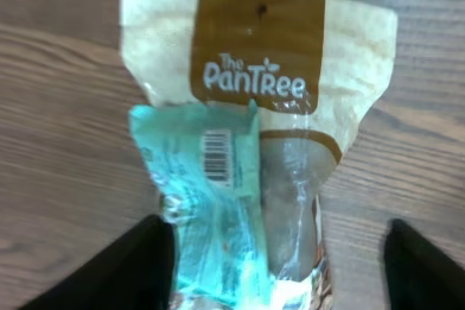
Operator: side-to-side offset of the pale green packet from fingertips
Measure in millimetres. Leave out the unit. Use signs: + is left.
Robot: +40
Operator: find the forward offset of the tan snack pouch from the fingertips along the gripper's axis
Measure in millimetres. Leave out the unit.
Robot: 125
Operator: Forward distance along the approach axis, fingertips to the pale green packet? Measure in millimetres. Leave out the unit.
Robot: 101
